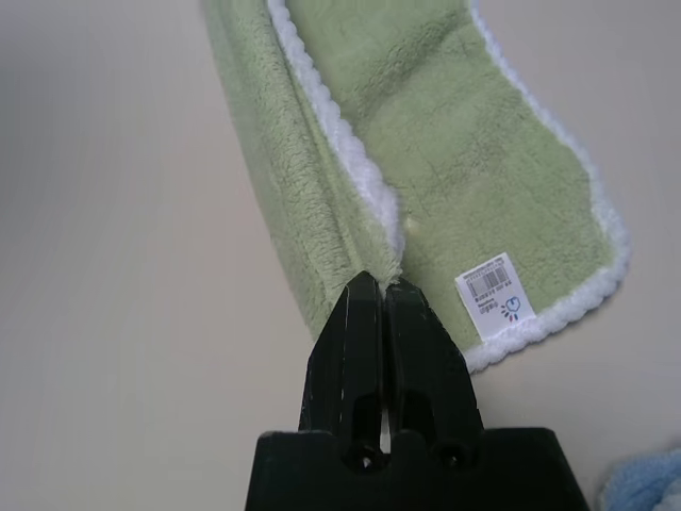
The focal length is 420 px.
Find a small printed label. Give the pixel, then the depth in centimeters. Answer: <496, 295>, 17 cm
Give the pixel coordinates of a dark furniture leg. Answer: No dark furniture leg in view.
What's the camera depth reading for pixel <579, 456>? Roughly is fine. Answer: 16 cm.
